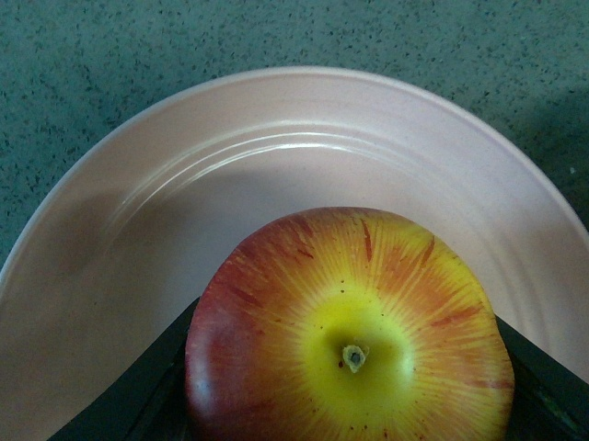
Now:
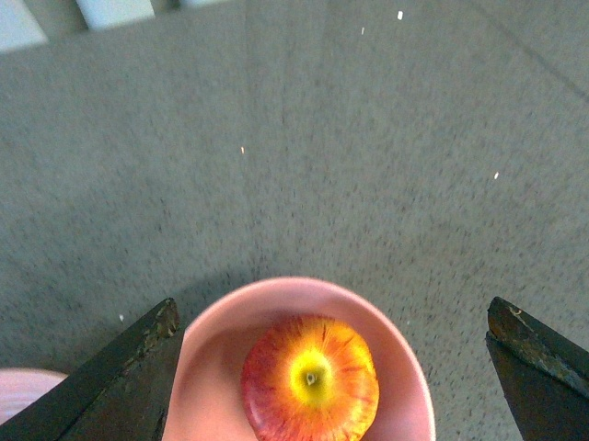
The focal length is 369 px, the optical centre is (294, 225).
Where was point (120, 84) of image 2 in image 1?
out of view
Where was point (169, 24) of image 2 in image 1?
out of view
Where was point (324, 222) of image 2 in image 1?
out of view
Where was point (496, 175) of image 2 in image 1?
out of view
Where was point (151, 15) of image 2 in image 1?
out of view
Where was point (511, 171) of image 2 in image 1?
out of view
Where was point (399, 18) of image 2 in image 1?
out of view
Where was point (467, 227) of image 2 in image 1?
out of view
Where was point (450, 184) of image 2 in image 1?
out of view
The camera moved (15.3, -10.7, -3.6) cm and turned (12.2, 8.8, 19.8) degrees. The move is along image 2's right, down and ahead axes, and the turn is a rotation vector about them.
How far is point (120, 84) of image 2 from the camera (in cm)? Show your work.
Same point in image 1: out of view, so can't triangulate
Depth ≈ 34.3 cm
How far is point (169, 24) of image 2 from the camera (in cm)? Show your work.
Same point in image 1: out of view, so can't triangulate
Depth ≈ 39.1 cm
